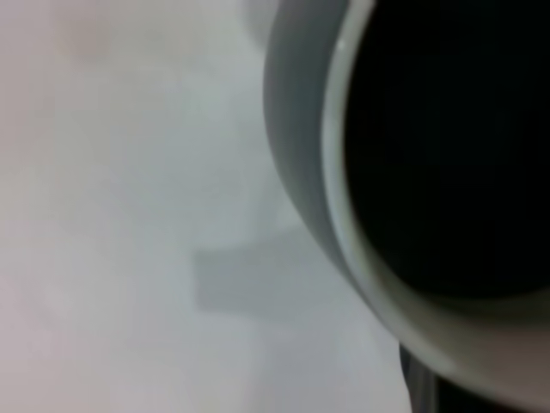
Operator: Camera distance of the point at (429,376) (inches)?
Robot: approx. 3.9 in
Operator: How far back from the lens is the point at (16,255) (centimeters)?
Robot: approx. 18.7 cm
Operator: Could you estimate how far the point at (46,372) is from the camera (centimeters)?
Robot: approx. 20.1 cm
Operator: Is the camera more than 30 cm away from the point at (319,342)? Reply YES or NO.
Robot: NO
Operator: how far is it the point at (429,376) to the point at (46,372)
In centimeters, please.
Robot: approx. 15.7 cm
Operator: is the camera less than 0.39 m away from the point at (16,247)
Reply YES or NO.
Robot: YES
